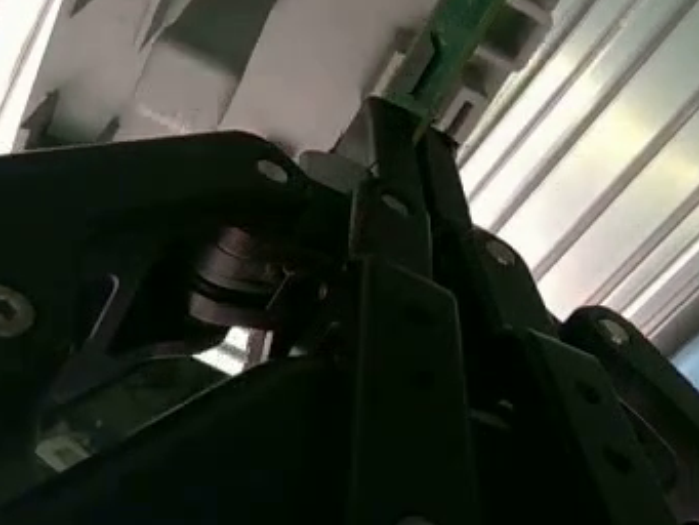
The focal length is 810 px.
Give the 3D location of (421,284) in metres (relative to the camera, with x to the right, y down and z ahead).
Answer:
(0.009, 0.002, 0.099)

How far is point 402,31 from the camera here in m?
0.380

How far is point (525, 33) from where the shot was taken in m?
0.345

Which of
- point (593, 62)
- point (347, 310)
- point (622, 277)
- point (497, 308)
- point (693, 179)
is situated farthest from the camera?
point (622, 277)

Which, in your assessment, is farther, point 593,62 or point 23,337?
point 593,62

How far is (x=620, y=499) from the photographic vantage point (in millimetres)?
79

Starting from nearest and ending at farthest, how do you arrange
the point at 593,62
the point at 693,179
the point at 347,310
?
the point at 347,310 < the point at 593,62 < the point at 693,179

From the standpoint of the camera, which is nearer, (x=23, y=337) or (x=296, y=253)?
(x=23, y=337)

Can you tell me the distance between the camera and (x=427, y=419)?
7.9 cm

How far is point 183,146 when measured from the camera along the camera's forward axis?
0.349ft

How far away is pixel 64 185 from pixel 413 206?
2.08 inches

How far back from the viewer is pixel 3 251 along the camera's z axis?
78 millimetres

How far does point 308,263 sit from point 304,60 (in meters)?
0.294

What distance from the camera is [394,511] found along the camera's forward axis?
0.067 m

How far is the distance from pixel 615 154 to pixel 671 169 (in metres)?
0.031

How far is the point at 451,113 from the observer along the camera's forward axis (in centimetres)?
37.8

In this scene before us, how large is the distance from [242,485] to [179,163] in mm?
47

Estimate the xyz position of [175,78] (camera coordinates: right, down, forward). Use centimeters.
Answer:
(-5.5, -5.8, 25.2)

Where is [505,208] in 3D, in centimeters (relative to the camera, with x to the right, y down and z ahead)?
(8.5, -3.0, 44.2)

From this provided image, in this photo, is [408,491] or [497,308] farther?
[497,308]

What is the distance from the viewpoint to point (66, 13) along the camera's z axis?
0.342 meters

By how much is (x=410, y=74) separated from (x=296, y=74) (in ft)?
0.782
